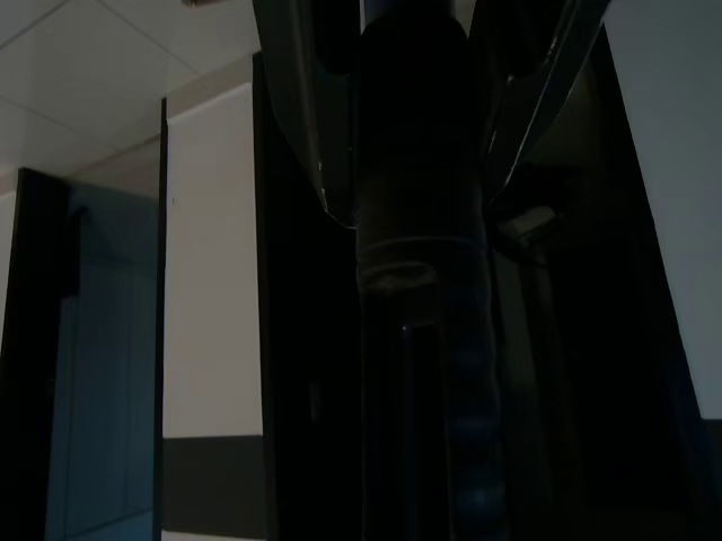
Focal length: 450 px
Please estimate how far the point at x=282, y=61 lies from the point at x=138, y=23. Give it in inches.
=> 39.5 in
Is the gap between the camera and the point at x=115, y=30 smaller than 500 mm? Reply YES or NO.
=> NO
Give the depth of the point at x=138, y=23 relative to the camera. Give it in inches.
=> 33.4 in
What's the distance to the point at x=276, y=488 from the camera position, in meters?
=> 0.733 m
